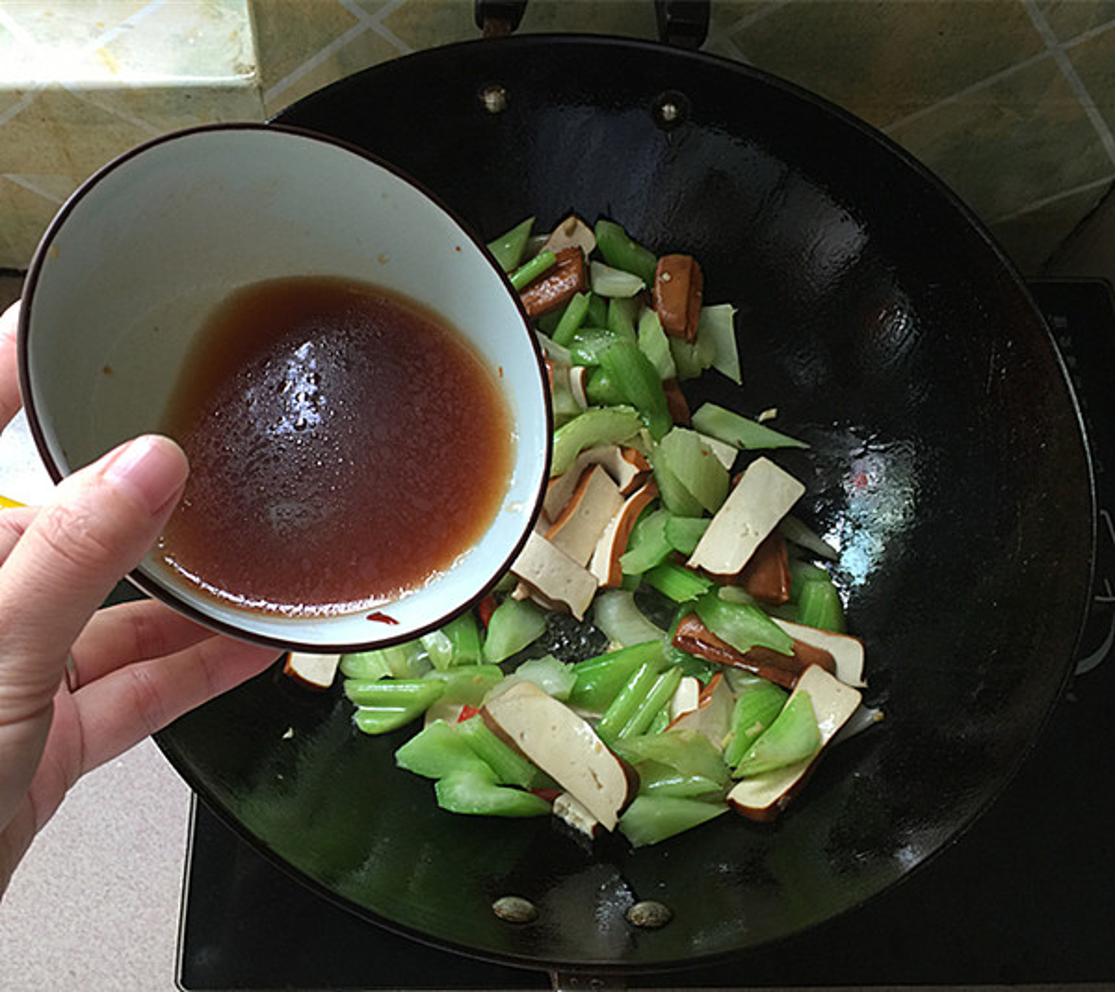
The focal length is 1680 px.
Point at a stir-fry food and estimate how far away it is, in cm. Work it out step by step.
Position in the image: (629, 584)
Edges: (606, 829), (668, 255)
Size in the image = √((668 - 606)² + (829 - 255)²) = 577 px
Real size ≈ 19.5 cm
Distance from the camera = focal length · real size / size in the image = 1680 · 19.5 / 577 = 56.8 cm
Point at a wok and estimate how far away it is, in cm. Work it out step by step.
Position in the image: (874, 474)
Edges: (614, 972), (822, 103)
Size in the image = √((822 - 614)² + (972 - 103)²) = 894 px
Real size ≈ 29.5 cm
Distance from the camera = focal length · real size / size in the image = 1680 · 29.5 / 894 = 55.4 cm
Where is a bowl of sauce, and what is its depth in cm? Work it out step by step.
Position in the image: (292, 381)
Edges: (95, 177), (489, 586)
Size in the image = √((489 - 95)² + (586 - 177)²) = 568 px
Real size ≈ 14.6 cm
Distance from the camera = focal length · real size / size in the image = 1680 · 14.6 / 568 = 43.2 cm
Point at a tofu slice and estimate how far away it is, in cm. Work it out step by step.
Position in the image: (564, 749)
Edges: (500, 693), (627, 805)
Size in the image = √((627 - 500)² + (805 - 693)²) = 169 px
Real size ≈ 5.3 cm
Distance from the camera = focal length · real size / size in the image = 1680 · 5.3 / 169 = 52.7 cm
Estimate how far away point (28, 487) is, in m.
0.593
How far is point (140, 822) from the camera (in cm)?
59.8
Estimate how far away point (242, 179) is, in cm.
42.7
